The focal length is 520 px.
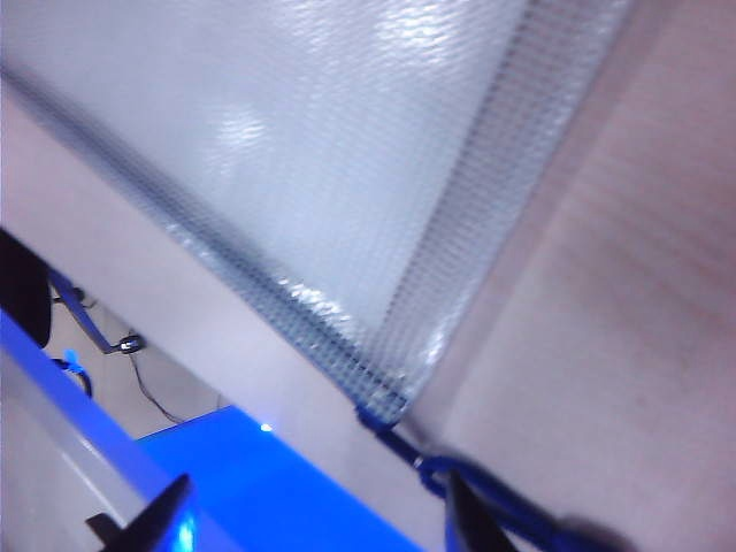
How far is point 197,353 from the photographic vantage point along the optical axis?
0.768 feet

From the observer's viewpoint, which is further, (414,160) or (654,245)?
(414,160)

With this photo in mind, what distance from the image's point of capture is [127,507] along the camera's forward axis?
0.303 metres

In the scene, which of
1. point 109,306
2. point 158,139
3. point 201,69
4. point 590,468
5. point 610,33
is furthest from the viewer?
point 109,306

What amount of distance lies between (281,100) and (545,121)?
90mm

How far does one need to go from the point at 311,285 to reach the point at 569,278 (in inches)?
3.50

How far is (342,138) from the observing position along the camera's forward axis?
6.50 inches

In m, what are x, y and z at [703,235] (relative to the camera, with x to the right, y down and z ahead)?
(0.071, -0.009, 0.114)

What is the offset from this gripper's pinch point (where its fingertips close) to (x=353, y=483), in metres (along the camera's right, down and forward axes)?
(0.001, 0.039, 0.096)

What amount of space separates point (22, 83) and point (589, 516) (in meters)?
0.333

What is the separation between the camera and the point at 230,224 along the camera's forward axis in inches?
8.03

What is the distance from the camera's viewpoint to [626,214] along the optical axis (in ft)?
0.401

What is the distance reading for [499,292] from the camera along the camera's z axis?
14.4cm

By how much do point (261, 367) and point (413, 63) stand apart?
128mm

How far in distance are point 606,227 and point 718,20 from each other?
4.7cm

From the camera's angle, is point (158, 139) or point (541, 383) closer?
point (541, 383)

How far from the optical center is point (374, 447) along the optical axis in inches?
7.17

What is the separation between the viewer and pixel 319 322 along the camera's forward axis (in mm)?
186

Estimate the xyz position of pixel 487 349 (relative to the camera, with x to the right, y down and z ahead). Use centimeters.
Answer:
(3.2, 2.1, 14.9)

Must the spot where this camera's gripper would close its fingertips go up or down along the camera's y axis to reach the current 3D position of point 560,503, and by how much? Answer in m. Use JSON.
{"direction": "down", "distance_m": 0.026}

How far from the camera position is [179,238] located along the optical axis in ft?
0.726

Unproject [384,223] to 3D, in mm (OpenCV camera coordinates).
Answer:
(3, -16, 162)

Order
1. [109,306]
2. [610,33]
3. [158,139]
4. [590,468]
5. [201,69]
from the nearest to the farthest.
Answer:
[610,33]
[590,468]
[201,69]
[158,139]
[109,306]

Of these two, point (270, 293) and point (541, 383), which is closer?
point (541, 383)

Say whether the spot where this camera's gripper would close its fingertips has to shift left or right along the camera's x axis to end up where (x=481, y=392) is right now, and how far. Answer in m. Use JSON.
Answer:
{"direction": "right", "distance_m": 0.040}

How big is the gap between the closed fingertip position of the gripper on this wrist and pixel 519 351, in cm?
7.0

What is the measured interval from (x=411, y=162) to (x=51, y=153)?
0.224 metres
